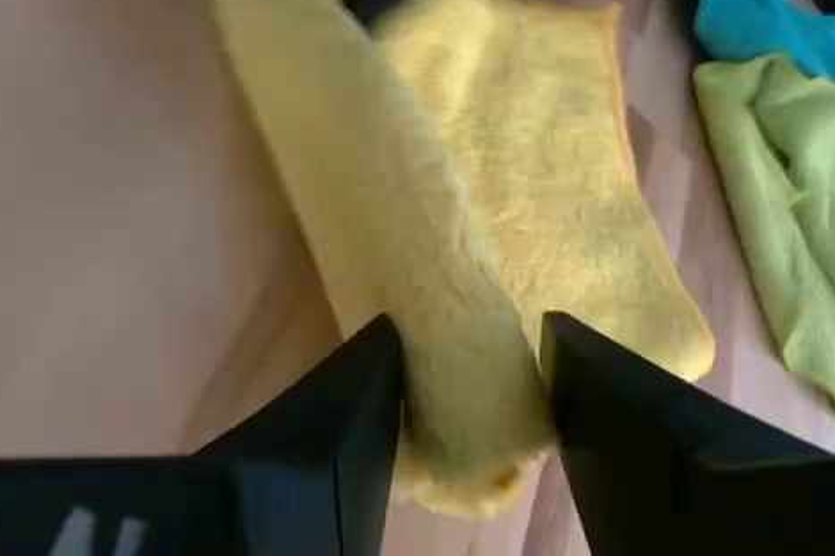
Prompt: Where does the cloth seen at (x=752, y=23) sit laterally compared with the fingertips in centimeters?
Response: Right 13.6 cm.

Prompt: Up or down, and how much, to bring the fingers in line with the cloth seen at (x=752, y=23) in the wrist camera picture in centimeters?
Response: Up 5.6 cm.

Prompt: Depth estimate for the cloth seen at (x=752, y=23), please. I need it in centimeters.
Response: About 25.3 cm.

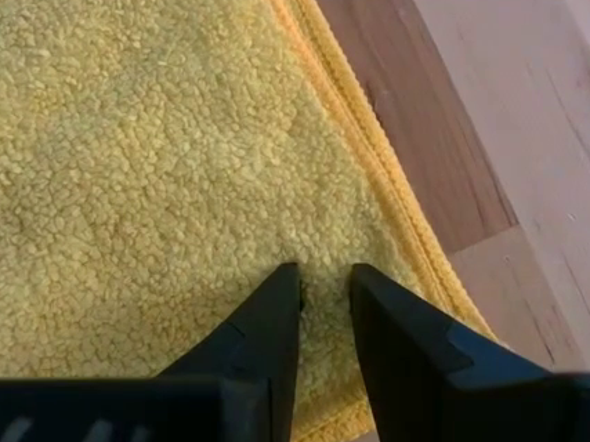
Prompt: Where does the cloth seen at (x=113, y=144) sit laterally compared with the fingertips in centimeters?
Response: Left 5.0 cm.

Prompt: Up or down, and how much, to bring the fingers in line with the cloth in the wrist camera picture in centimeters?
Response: Up 3.3 cm.

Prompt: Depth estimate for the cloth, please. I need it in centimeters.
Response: About 10.3 cm.

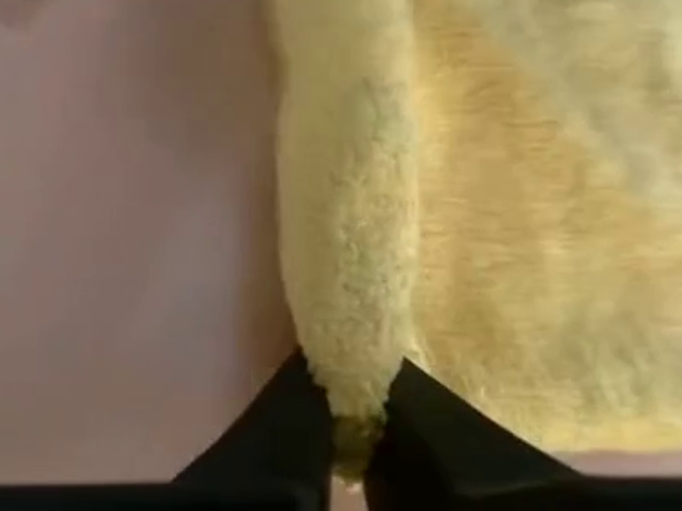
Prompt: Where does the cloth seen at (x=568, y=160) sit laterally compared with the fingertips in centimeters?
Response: Right 6.2 cm.

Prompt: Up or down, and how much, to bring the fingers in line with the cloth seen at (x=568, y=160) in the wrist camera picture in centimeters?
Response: Up 2.7 cm.

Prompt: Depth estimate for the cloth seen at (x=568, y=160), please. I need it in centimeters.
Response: About 15.1 cm.

